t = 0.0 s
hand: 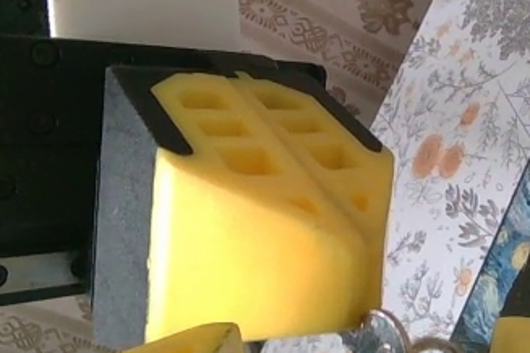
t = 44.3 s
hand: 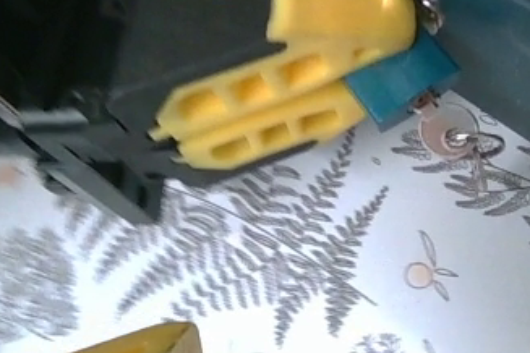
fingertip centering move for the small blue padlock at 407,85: 0.011 meters right, 0.014 meters up
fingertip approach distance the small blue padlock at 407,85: 0.067 meters
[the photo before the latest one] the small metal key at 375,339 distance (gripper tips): 0.007 meters
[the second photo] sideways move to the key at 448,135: 0.029 meters right
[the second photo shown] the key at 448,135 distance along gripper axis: 0.115 meters
